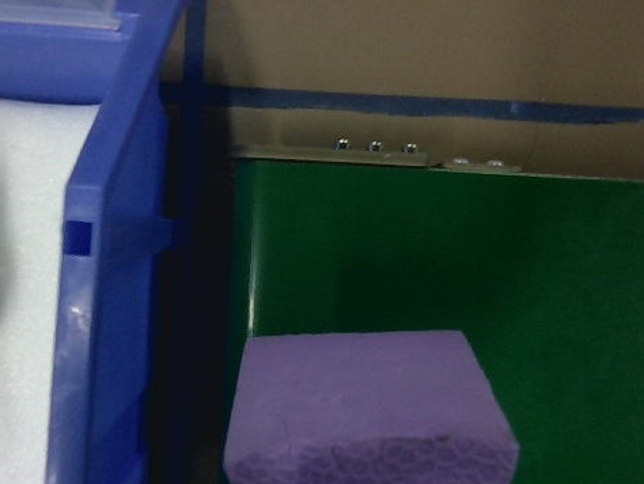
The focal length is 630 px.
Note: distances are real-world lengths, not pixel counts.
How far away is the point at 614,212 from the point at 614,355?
54 mm

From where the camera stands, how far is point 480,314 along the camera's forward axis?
0.235m

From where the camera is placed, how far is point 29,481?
0.273m

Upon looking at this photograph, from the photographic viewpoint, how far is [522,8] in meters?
0.296

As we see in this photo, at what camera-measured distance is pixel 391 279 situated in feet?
0.767

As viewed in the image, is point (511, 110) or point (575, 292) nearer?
point (575, 292)

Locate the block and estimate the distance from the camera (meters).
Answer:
(371, 457), 0.129 meters

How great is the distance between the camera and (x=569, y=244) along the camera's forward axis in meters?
0.236

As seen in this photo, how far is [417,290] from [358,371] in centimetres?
8.7

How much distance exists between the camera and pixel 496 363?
235mm

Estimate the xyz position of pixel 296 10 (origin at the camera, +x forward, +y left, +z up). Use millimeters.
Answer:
(295, 12, 107)

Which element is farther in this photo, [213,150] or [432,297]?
[213,150]

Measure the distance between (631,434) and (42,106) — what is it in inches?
10.80

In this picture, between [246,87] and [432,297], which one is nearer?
[432,297]

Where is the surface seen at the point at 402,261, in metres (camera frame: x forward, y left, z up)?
(0.234, -0.030, -0.007)

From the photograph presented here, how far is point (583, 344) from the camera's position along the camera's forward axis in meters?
0.236

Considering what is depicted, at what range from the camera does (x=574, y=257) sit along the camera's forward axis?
236mm
